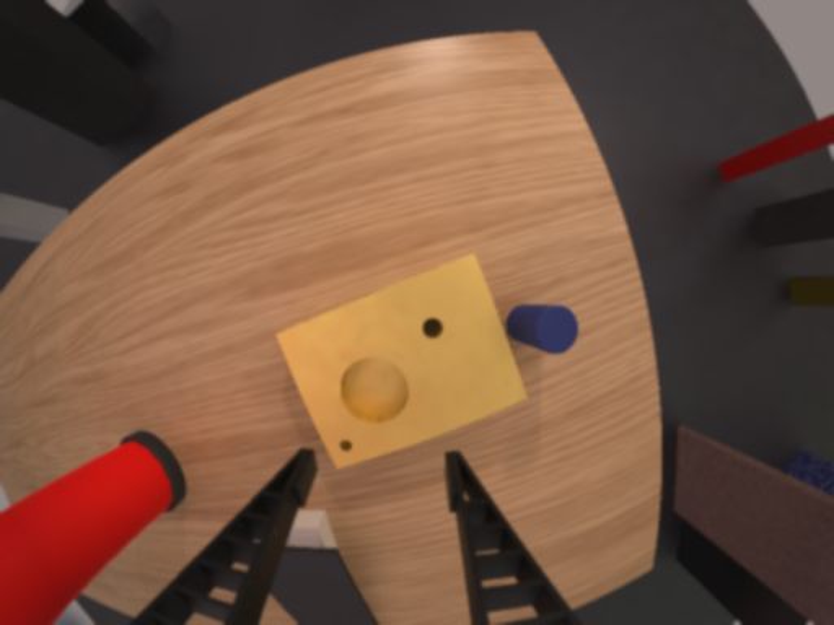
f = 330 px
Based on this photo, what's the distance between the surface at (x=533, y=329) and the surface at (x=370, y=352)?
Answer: Approx. 10 cm
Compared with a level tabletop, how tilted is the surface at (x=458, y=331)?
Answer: Approx. 0°
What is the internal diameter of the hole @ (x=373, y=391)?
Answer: Approx. 5 cm
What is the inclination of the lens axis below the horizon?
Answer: Approx. 88°
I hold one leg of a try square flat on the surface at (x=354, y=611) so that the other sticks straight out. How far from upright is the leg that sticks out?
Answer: Approx. 12°
